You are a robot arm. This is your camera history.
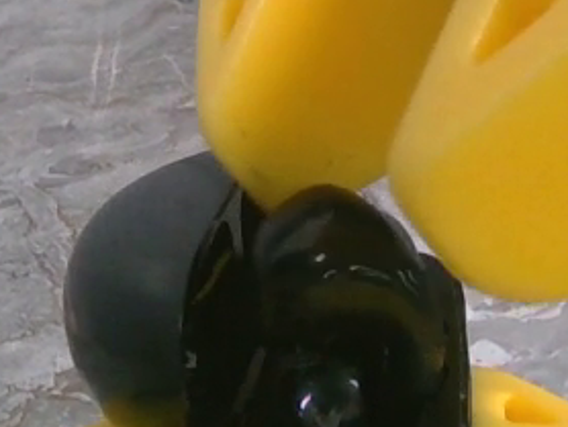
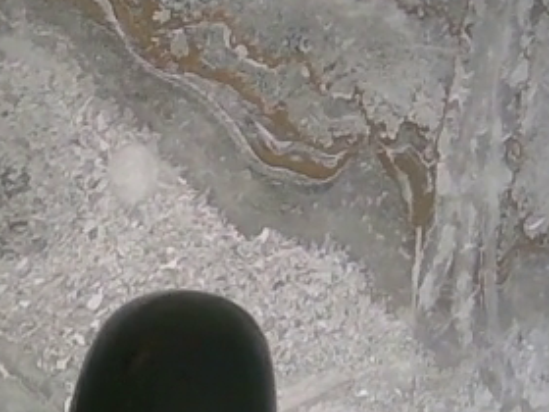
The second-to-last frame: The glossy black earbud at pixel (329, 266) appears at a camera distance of 3 in.
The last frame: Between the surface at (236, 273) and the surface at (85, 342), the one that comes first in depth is the surface at (85, 342).
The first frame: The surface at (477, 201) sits 2 in from the camera.
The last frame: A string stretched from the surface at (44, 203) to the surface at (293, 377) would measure 3 in.
